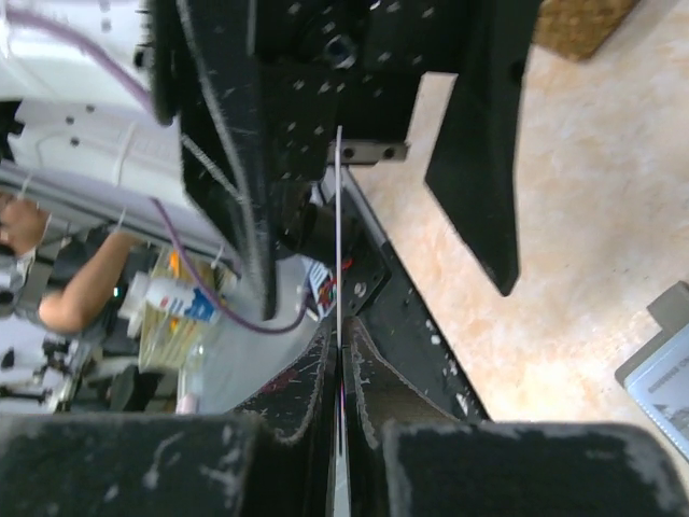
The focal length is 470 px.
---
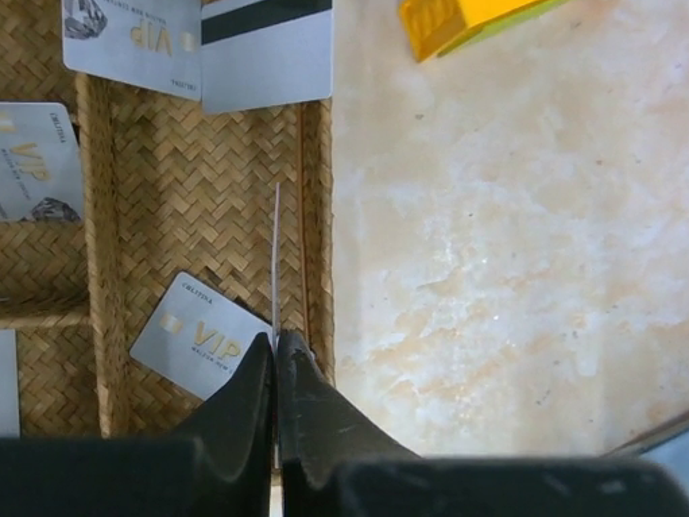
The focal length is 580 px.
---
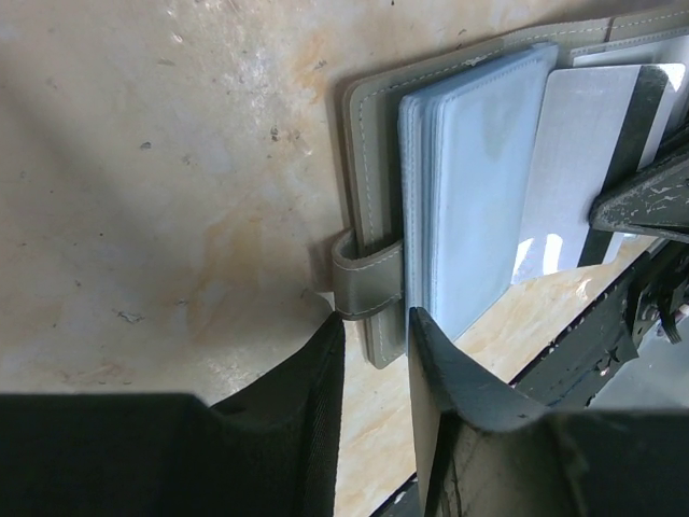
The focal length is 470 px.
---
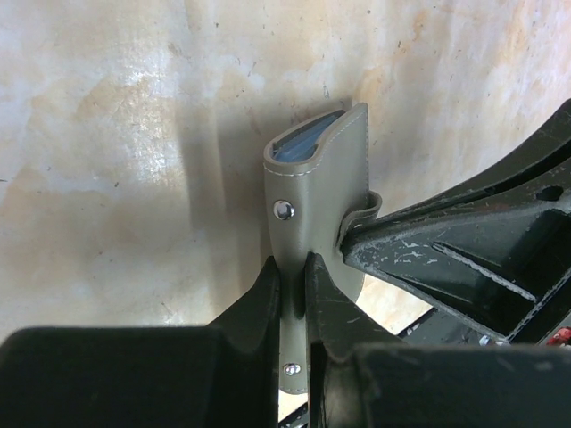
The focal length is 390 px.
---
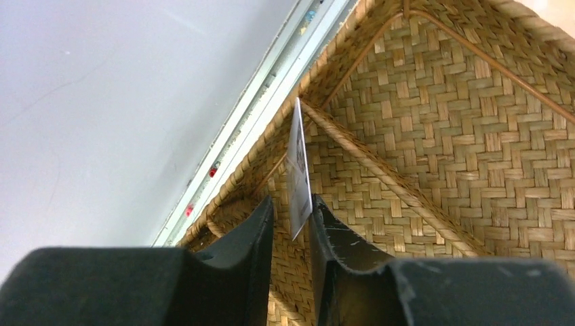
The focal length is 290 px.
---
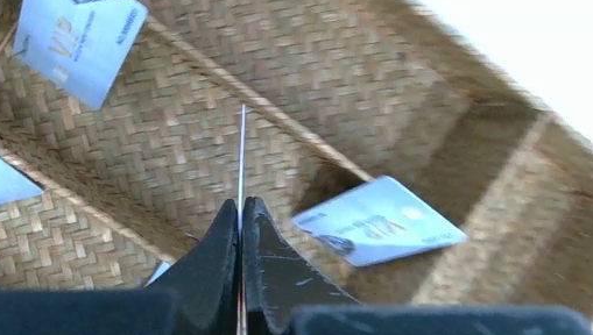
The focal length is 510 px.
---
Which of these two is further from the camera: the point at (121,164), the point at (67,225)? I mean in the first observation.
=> the point at (67,225)
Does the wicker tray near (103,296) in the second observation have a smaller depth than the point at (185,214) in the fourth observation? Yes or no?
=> no
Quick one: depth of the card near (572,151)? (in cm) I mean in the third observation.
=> roughly 16.1 centimeters
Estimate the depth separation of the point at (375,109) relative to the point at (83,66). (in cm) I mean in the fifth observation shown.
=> roughly 4.8 centimeters
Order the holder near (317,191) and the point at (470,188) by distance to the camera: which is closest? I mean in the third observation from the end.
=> the holder near (317,191)
